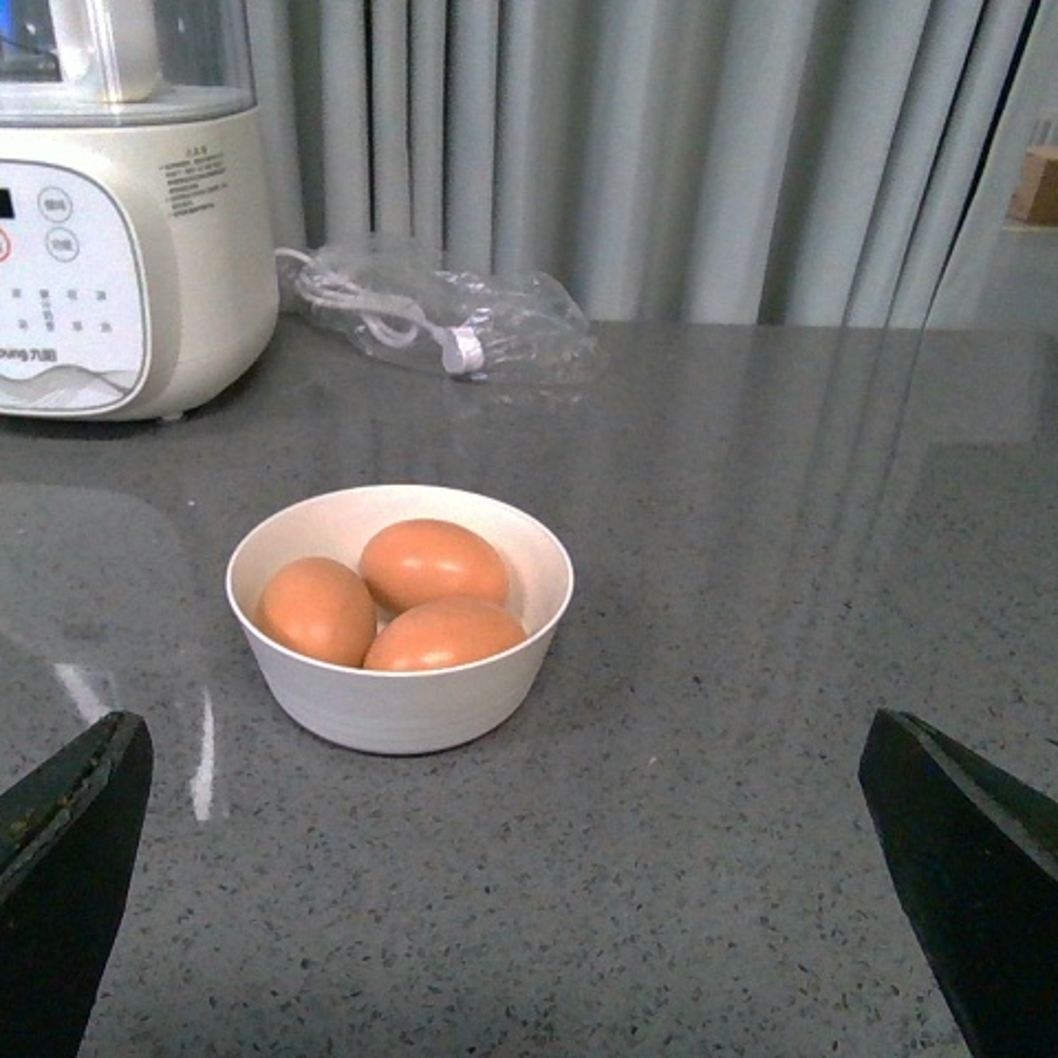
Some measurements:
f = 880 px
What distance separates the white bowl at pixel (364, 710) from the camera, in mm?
About 265 millimeters.
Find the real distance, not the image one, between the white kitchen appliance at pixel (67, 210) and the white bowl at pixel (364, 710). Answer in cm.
Best guess: 30.4 centimeters.
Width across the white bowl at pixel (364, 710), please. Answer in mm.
It measures about 107 millimeters.
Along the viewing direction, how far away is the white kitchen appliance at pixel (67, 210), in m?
Its depth is about 0.421 meters.
